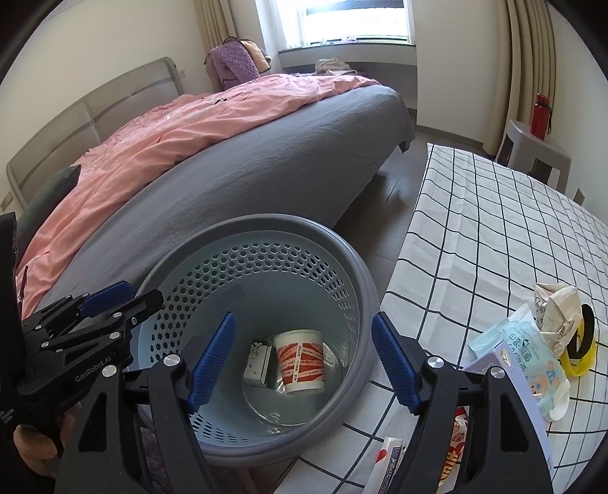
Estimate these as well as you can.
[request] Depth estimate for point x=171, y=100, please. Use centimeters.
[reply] about 157.6 cm
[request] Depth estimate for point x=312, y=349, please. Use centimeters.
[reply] about 34.6 cm
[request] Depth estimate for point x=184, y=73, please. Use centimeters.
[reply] about 157.9 cm
